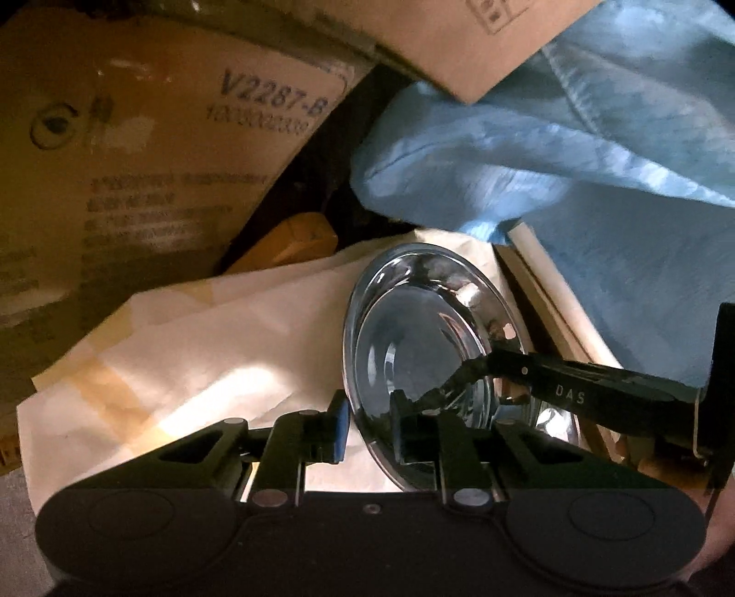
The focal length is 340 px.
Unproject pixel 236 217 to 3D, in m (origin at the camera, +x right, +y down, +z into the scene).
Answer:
(-0.063, -0.047, 0.149)

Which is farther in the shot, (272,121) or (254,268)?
(254,268)

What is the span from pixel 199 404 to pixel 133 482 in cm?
6.7

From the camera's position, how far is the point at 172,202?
11.0 cm

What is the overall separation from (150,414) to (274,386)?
0.059m

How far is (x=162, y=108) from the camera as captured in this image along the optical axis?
0.070m

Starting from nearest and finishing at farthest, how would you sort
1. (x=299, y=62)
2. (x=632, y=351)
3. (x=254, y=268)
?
(x=299, y=62) → (x=254, y=268) → (x=632, y=351)

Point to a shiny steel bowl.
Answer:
[414,340]

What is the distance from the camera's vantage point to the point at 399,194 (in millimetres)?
177

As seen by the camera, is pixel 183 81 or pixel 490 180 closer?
pixel 183 81

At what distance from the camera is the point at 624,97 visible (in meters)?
0.073

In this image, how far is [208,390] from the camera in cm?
12.4

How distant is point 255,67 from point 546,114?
0.331ft

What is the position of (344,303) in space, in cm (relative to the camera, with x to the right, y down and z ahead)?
(-1.4, -0.8, 18.8)

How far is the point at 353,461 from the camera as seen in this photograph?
0.565ft

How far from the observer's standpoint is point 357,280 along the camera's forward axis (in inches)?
7.54

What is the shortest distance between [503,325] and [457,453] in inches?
6.04

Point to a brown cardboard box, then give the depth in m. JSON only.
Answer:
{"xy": [152, 152], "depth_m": 0.082}

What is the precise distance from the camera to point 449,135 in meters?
0.128

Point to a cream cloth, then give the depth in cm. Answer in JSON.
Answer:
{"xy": [221, 349], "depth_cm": 13.2}
